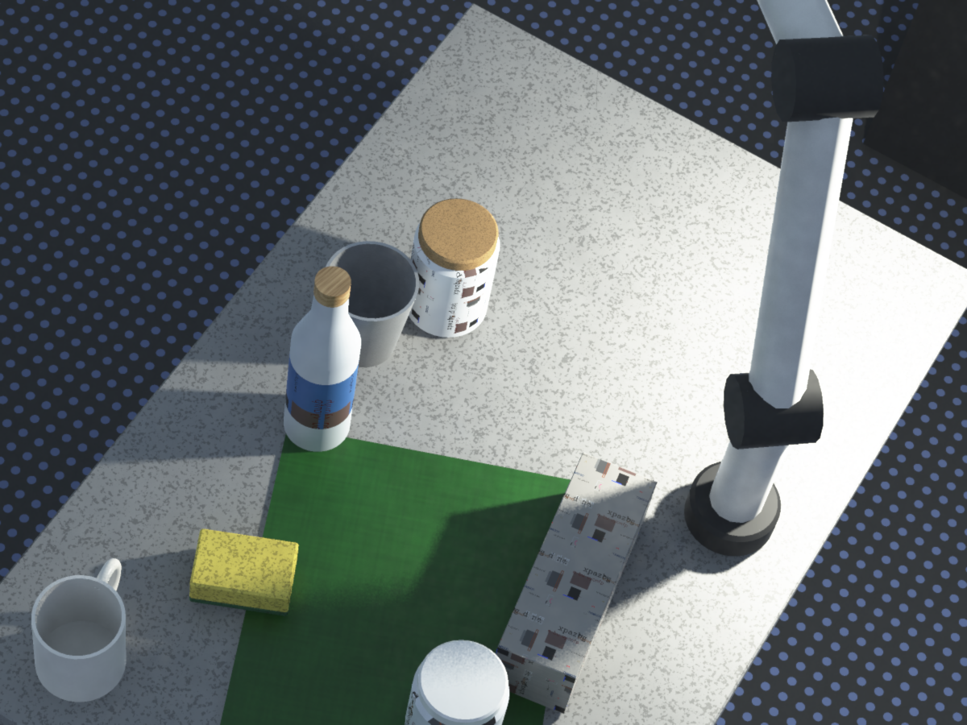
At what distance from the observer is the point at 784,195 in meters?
2.00

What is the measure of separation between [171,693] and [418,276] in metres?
0.44

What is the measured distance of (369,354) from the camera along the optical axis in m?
2.32

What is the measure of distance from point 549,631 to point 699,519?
202 millimetres

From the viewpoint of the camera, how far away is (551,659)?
213.2 cm

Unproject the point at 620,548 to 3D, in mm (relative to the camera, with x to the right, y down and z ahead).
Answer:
(117, 160, 2195)

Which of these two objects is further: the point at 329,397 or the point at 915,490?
the point at 915,490

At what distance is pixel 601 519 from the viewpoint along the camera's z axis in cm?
220.8

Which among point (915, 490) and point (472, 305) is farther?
point (915, 490)

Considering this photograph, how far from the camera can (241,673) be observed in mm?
2173

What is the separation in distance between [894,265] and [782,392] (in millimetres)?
420

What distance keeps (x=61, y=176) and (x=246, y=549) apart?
1.24m

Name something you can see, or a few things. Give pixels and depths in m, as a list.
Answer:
- bottle (322, 366): 2.176 m
- mug (80, 635): 2.173 m

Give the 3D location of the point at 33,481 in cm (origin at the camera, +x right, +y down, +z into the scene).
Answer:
(-54.2, 14.3, 308.4)

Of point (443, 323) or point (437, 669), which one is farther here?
point (443, 323)

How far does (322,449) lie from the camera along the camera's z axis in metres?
2.29

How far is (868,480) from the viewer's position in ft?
10.56

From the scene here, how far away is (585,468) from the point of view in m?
2.23
